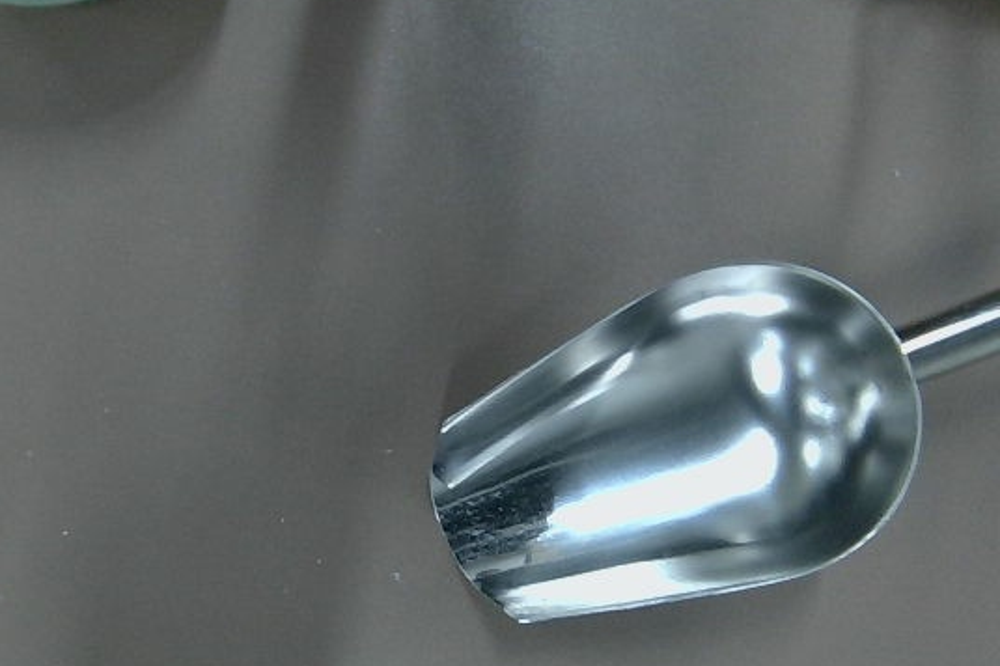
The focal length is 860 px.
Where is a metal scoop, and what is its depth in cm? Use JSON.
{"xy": [683, 444], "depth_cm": 27.5}
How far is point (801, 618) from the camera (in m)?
0.295
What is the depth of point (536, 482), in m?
0.281
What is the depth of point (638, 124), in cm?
30.2
